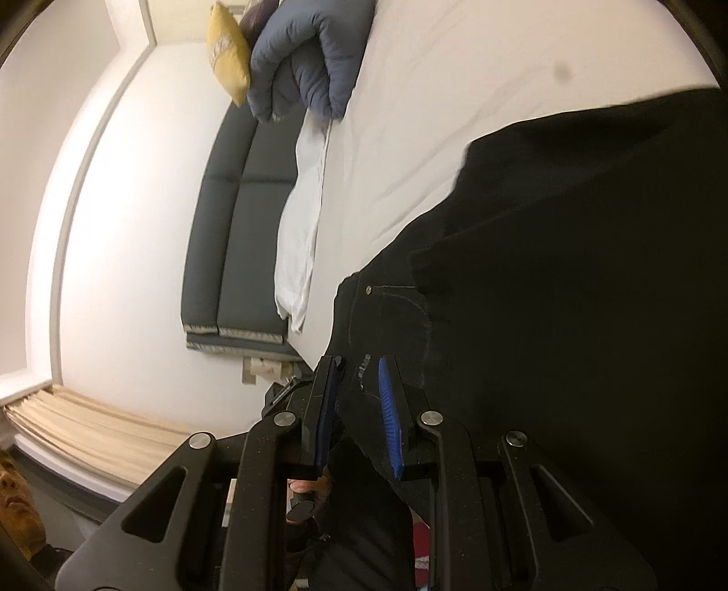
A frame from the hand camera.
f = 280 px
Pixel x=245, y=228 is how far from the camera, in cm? 165.2 centimetres
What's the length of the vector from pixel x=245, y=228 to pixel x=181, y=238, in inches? 20.3 inches
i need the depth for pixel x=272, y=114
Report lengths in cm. 104.4 centimetres
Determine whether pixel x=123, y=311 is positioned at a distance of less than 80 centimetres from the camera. no
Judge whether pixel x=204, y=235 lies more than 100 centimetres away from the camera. yes
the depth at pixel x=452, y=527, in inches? 1.6 inches
